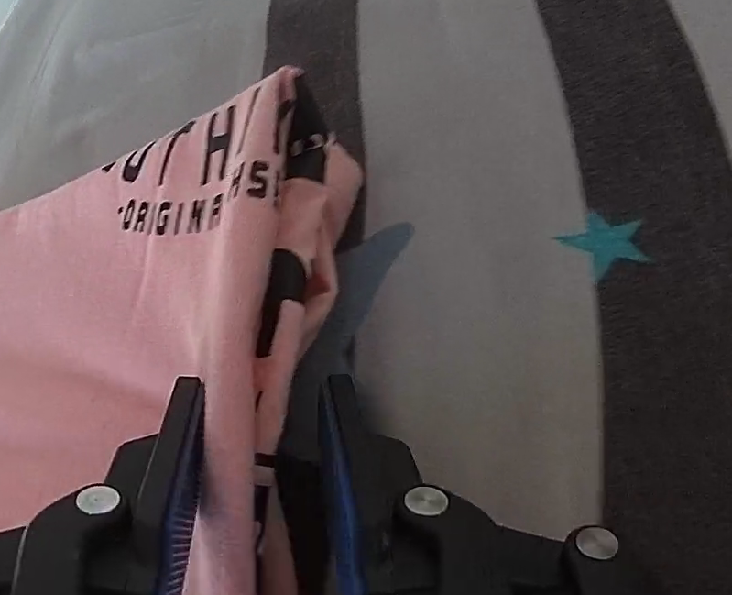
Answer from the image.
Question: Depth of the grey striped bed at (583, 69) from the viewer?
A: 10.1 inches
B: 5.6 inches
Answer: B

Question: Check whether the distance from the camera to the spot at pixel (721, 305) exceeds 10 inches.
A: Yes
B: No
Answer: B

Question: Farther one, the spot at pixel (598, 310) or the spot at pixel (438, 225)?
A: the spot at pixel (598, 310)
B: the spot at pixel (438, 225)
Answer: B

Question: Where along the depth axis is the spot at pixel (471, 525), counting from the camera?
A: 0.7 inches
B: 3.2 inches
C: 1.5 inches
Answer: B

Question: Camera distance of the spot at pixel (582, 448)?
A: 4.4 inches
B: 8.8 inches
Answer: A

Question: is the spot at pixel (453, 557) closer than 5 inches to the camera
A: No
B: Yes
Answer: B

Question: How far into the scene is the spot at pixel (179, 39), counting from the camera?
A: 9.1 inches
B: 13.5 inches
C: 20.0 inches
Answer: A

